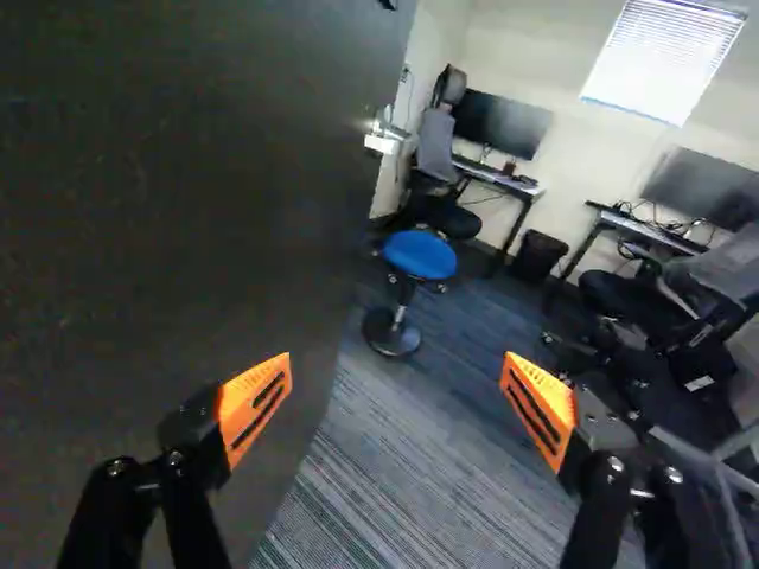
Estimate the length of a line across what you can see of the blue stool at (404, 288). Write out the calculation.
True size ≈ 60.0 cm
Endpoints: (375, 349), (431, 234)
Apparent size = √((431 - 375)² + (349 - 234)²) = 128 px
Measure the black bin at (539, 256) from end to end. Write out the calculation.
True size ≈ 41.3 cm
Endpoints: (530, 281), (548, 236)
Apparent size = √((548 - 530)² + (281 - 236)²) = 48 px
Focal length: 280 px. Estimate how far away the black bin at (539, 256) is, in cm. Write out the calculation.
Distance = focal length × true size / apparent size = 280 × 41.3 / 48 = 240.9 cm
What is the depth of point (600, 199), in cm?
225.4
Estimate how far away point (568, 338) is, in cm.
197.5
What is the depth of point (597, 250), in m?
2.38
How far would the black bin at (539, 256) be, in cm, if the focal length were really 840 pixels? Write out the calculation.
Distance = focal length × true size / apparent size = 840 × 41.3 / 48 = 722.8 cm
